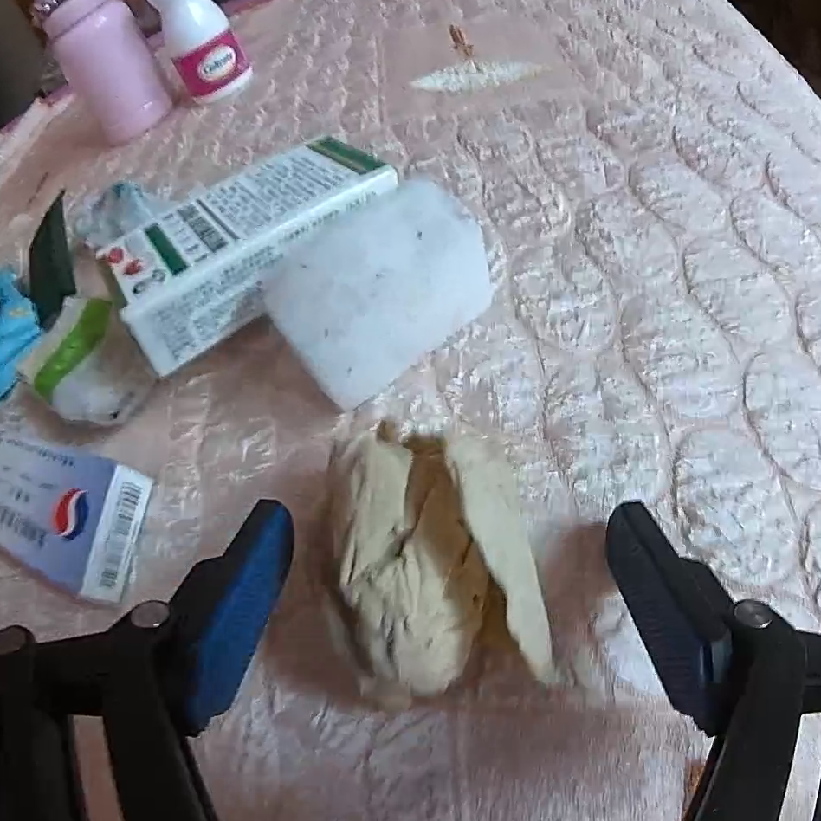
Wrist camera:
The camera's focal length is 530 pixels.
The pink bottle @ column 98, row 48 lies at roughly 27 cm from the camera.
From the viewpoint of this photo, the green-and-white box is 15 cm away.
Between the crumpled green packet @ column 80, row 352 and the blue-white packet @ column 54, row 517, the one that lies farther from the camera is the crumpled green packet.
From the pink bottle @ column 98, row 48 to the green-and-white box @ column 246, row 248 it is 29 cm.
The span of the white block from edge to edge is 6 cm.
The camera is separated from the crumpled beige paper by 9 cm.
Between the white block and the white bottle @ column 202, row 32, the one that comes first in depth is the white block.
